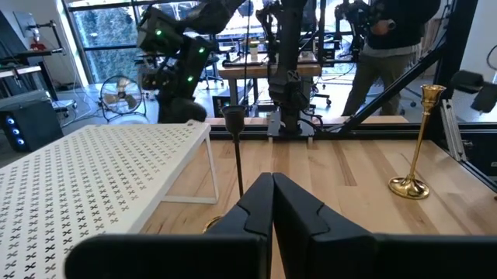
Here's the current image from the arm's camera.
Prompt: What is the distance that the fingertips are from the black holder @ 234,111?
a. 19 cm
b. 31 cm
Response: b

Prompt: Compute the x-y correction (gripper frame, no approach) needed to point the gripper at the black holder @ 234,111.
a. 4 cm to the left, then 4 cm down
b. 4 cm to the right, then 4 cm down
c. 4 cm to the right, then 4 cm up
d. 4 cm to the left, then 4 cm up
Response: a

